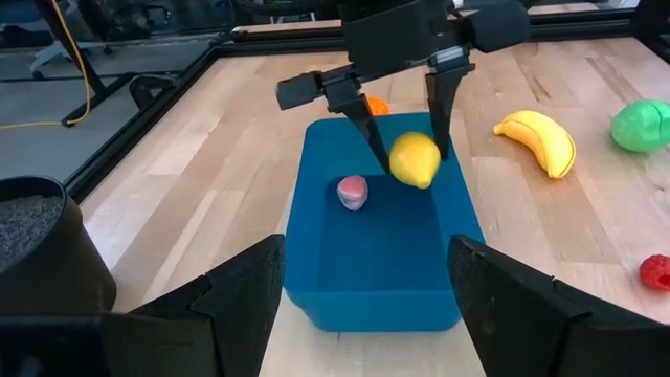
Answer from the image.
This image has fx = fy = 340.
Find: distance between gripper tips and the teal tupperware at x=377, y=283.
16.4 cm in a straight line.
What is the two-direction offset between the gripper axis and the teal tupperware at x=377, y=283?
Move 2.0 cm to the right and 10.1 cm down.
